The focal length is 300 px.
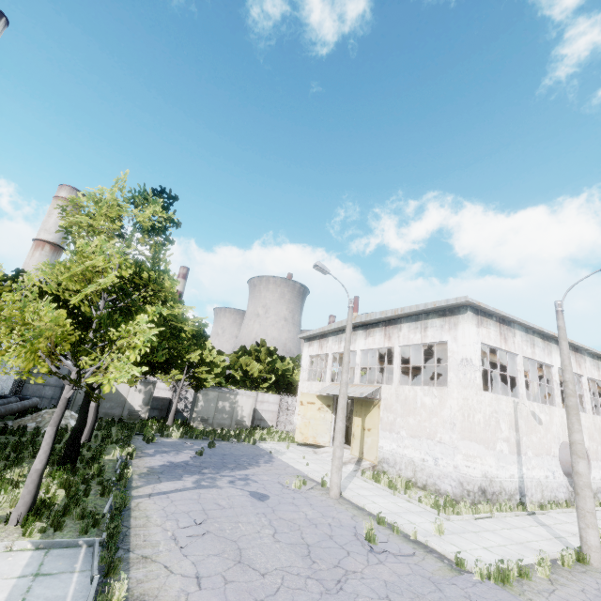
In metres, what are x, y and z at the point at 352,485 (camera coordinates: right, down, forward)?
(2.61, 9.27, 15.02)

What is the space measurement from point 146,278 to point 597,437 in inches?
1151

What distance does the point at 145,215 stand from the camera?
359 inches

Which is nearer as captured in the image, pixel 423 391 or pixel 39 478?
pixel 39 478

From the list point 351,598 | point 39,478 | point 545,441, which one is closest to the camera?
point 351,598

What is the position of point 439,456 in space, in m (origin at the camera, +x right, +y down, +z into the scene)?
(7.32, 8.20, 15.77)

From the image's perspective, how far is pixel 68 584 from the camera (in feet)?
18.1

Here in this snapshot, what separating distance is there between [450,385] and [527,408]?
524cm

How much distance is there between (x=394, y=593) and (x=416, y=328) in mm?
14613

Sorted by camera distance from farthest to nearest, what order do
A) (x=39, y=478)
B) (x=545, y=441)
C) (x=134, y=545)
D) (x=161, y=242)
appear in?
(x=545, y=441) → (x=161, y=242) → (x=39, y=478) → (x=134, y=545)

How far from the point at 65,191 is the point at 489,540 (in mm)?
88792

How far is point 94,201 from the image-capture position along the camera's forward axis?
28.5 feet

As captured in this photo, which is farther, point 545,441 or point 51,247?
point 51,247

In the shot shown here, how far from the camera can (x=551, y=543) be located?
11070mm

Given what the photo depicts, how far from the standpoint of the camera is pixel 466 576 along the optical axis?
309 inches

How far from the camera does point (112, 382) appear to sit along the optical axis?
8.51 m

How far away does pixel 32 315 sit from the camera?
862cm

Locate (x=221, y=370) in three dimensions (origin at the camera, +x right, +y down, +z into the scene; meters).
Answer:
(-7.25, 6.40, 27.47)

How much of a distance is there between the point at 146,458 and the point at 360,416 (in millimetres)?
13886

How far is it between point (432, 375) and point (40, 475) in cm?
3639

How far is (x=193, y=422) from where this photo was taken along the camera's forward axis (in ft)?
86.5

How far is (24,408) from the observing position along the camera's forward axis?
1819cm

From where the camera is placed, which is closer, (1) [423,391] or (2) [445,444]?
(2) [445,444]
